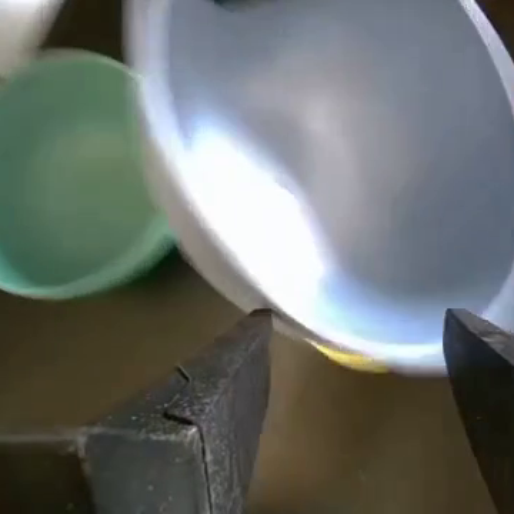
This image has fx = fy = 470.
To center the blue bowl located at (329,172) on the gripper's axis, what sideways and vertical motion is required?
Left 0.9 cm and up 2.1 cm.
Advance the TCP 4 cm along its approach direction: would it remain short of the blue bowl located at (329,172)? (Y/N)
Y.
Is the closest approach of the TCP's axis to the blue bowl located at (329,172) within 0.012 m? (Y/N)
N.
